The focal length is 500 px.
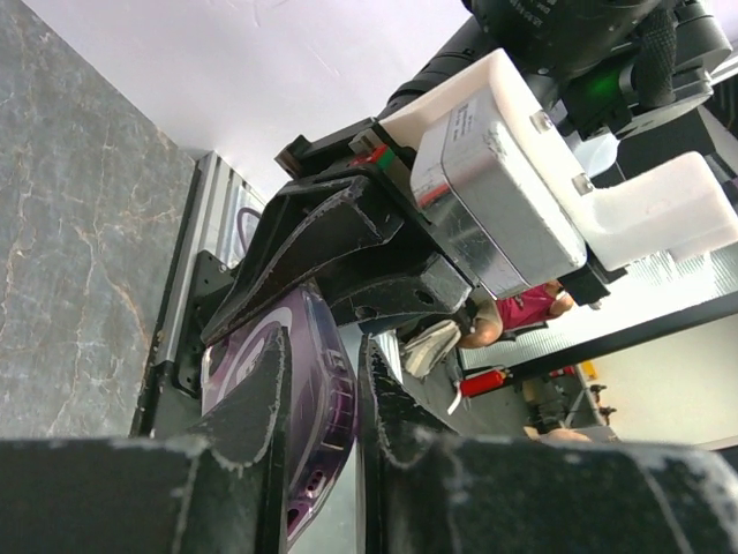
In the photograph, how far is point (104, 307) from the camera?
47.3cm

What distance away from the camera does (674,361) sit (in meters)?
4.236

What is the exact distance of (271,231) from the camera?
0.240 m

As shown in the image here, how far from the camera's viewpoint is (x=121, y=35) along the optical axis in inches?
23.84

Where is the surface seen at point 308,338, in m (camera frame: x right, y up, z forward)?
(-0.020, -0.020, 0.159)

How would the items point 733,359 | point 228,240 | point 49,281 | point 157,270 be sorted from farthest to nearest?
1. point 733,359
2. point 228,240
3. point 157,270
4. point 49,281

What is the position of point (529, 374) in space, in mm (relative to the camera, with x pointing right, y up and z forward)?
(1326, -810, 4234)

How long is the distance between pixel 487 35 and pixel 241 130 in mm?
618

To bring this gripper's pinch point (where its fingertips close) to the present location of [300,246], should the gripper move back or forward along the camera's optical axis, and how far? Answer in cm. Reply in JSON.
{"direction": "forward", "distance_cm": 4.0}

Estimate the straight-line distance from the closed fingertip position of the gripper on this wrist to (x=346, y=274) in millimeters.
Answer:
53

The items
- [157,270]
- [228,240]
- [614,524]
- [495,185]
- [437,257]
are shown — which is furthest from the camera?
[228,240]

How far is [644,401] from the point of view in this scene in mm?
4237

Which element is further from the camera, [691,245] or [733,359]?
[733,359]

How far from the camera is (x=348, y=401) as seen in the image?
129 mm

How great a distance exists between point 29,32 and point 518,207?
63.8 centimetres

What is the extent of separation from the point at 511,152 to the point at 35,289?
446 mm

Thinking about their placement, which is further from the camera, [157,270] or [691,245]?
[157,270]

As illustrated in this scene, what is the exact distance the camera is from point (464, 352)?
4.395 metres

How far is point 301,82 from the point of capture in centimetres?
69.5

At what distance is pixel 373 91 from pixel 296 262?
580 mm

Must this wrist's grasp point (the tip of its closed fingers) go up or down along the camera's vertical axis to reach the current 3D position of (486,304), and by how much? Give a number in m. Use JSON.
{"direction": "down", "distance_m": 0.183}

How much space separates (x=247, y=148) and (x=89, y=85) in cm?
24.6

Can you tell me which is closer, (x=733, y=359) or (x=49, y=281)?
(x=49, y=281)

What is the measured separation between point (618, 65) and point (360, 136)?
0.413 feet

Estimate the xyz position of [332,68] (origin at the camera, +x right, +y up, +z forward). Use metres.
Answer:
(-0.051, 0.287, 0.682)

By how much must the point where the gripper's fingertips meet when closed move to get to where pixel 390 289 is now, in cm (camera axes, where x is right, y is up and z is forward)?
(2.0, 1.4, 3.7)

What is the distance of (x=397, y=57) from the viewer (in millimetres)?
676
